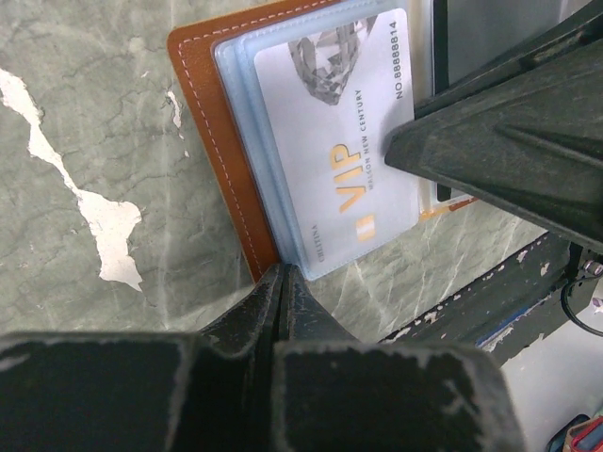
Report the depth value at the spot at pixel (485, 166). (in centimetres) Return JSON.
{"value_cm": 12.1}

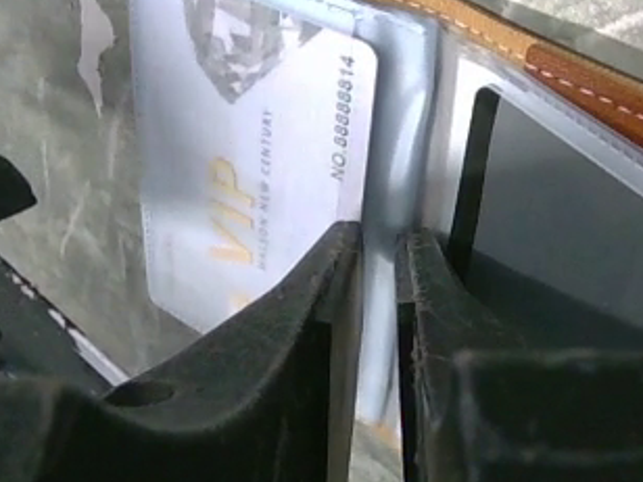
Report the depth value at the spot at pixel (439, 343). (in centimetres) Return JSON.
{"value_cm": 8.9}

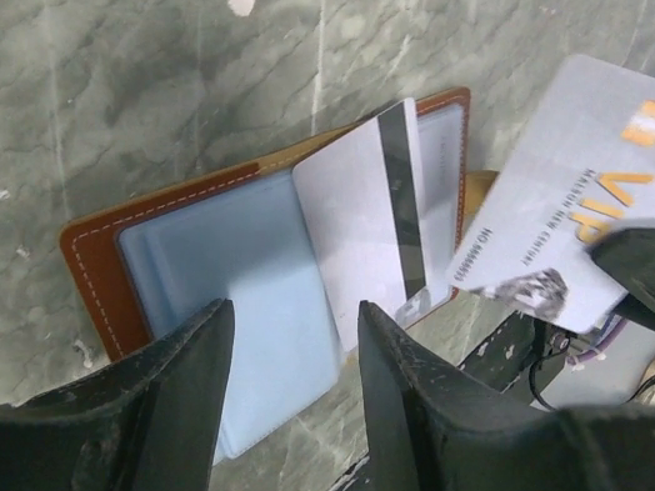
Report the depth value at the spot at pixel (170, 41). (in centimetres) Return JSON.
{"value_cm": 12.0}

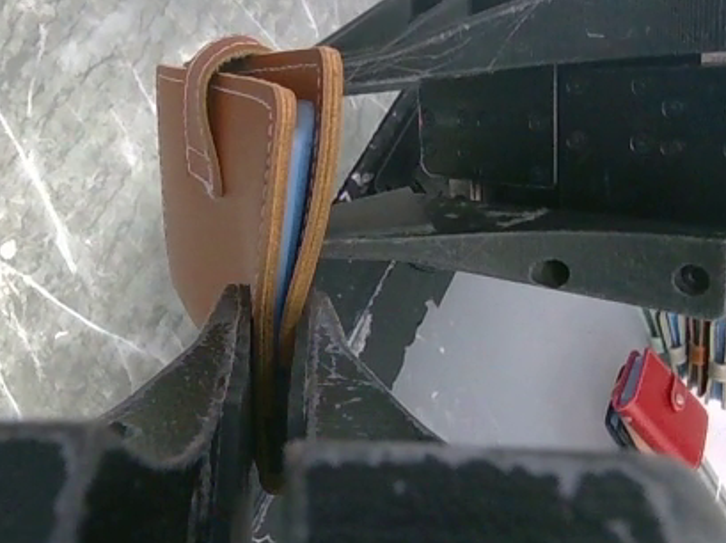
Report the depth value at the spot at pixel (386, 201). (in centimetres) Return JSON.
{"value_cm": 21.0}

